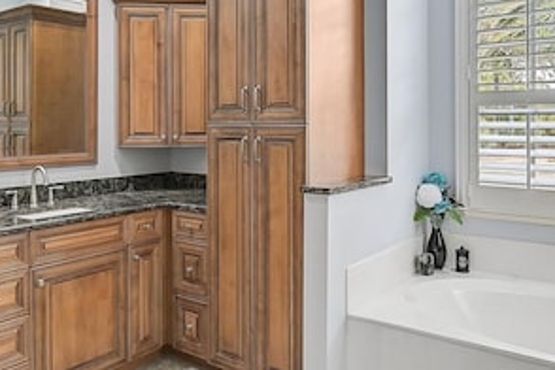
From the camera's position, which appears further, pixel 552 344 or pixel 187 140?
pixel 187 140

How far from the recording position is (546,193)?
295 cm

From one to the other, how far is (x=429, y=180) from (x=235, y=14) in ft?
4.99

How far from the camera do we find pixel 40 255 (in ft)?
8.01

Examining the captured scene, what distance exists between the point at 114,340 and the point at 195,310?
0.46 meters

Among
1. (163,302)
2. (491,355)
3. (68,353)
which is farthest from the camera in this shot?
(163,302)

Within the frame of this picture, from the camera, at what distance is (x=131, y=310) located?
2.93m

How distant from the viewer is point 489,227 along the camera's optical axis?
317 centimetres

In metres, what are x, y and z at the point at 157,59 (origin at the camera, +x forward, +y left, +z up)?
(3.35, 0.80, 0.84)

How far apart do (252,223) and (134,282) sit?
0.78 metres

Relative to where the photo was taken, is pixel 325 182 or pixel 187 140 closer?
pixel 325 182

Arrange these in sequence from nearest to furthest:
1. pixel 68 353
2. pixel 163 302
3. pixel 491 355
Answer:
pixel 491 355 → pixel 68 353 → pixel 163 302

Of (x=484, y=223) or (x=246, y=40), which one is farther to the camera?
(x=484, y=223)

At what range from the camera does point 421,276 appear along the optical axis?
3.13 meters

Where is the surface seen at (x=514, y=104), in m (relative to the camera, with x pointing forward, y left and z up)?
(2.98, -1.34, 0.47)

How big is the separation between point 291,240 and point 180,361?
121 cm

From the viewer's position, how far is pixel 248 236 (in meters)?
2.71

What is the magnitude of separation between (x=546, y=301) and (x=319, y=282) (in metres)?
1.26

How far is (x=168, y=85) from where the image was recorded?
3.39 meters

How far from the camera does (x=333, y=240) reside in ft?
8.08

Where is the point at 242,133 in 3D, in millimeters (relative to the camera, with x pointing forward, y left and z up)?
(2678, 185, 278)

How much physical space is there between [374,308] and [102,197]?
1.77 metres

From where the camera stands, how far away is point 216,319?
2.91 meters
